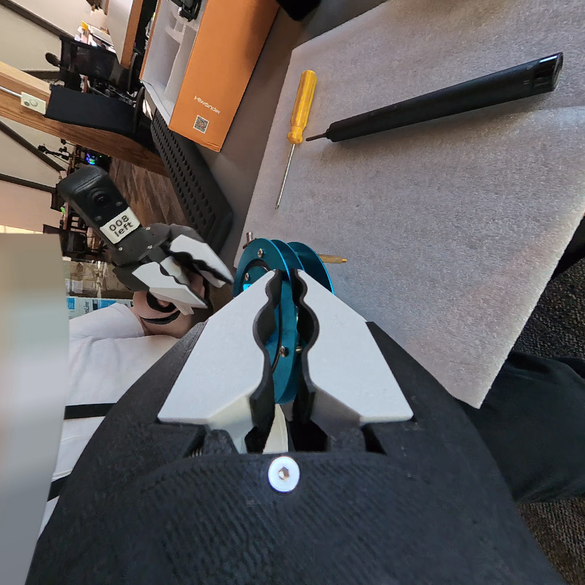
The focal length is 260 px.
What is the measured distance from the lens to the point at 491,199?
16.1 cm

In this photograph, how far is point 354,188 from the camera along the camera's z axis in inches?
9.30

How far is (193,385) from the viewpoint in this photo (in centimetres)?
7.2

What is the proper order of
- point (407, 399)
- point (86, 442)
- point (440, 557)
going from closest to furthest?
point (440, 557)
point (407, 399)
point (86, 442)

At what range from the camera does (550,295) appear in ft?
2.126

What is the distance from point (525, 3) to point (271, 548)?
0.934ft

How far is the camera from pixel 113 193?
269mm

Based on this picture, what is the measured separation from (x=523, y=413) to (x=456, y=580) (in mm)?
350

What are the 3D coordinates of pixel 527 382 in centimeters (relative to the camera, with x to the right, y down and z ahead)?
(26.7, 10.2, 29.8)

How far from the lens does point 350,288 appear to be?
0.230 meters

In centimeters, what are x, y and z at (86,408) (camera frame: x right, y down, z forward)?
(-22.5, 12.7, 28.0)

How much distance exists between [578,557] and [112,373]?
100.2 centimetres

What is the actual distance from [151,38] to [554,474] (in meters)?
0.947

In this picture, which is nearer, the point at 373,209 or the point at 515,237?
the point at 515,237

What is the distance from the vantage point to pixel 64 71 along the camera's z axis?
360.3 centimetres

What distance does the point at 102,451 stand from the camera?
57 millimetres

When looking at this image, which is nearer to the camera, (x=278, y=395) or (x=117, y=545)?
(x=117, y=545)

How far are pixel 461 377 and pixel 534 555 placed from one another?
0.449ft

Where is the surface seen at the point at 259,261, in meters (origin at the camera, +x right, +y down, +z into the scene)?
(-0.023, -0.023, 0.183)

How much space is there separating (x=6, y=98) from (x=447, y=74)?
9.341 feet

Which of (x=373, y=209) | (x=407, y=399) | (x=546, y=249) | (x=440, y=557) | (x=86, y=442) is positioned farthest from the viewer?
(x=86, y=442)

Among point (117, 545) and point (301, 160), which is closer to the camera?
point (117, 545)

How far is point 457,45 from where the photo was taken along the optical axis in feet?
0.606
